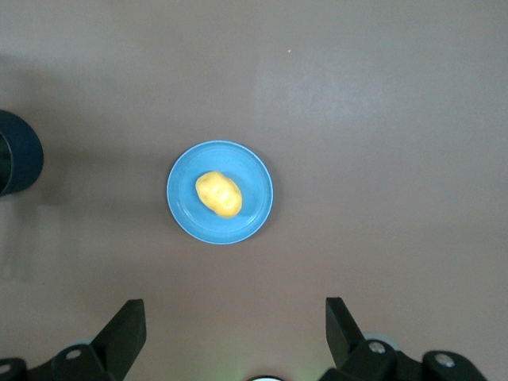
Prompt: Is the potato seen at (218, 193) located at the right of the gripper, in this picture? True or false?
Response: false

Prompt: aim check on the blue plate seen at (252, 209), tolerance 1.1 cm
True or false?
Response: false

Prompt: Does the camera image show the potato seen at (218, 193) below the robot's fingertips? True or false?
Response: False.

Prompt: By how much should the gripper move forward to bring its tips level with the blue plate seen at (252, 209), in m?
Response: It's 0.418 m.

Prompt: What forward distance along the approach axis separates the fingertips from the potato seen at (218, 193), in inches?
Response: 14.8 in.

